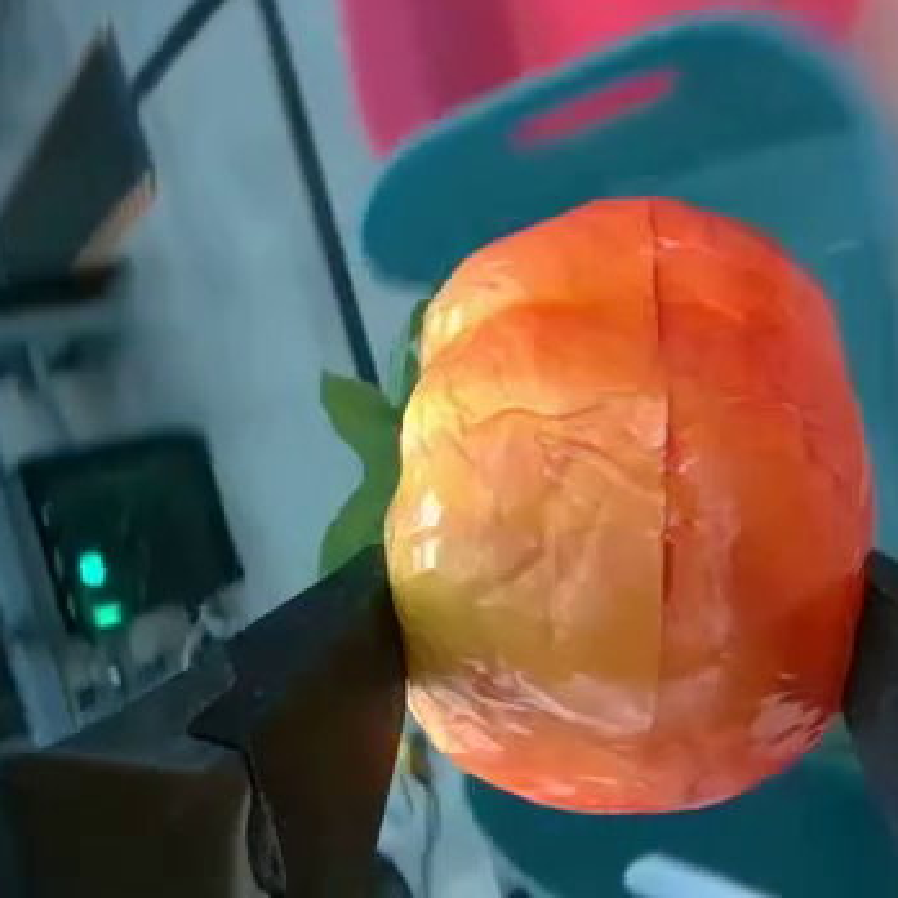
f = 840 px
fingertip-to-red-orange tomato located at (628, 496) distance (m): 0.030
